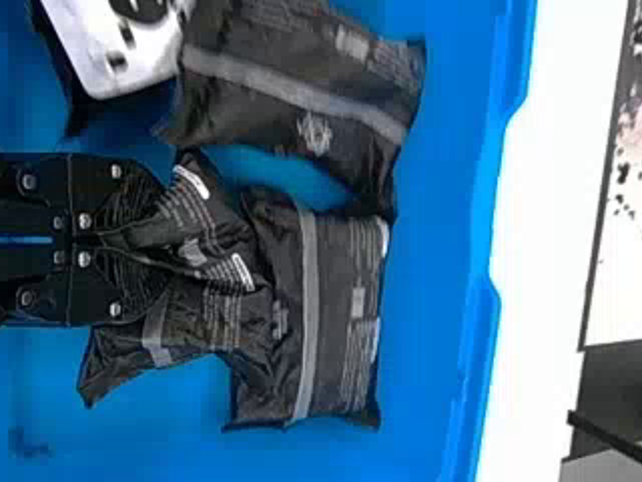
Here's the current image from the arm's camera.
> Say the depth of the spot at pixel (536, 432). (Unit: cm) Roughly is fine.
36 cm.
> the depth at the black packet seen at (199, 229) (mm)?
177 mm.
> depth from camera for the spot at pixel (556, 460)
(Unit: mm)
373 mm.
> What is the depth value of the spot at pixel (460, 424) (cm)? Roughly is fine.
21 cm.
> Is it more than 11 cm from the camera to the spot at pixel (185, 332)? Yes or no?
Yes.
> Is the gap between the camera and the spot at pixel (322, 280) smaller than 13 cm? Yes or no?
No.
